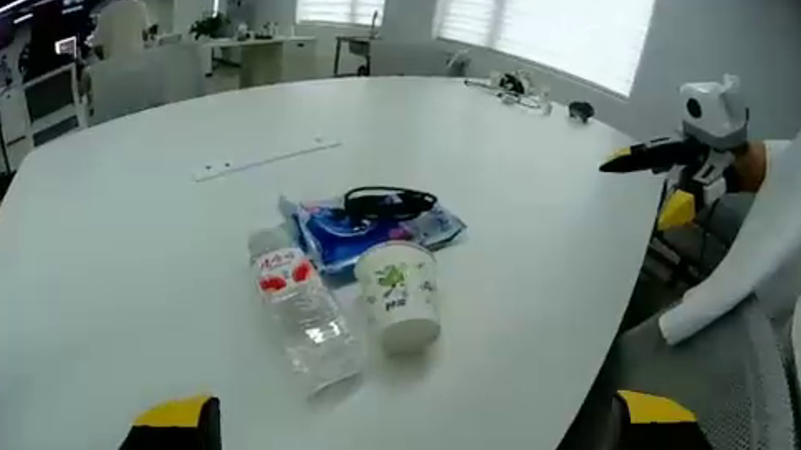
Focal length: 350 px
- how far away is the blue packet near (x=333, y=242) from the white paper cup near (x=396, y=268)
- 9.8 cm
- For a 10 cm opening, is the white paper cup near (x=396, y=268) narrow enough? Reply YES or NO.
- YES
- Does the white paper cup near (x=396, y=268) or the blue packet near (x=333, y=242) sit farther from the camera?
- The blue packet
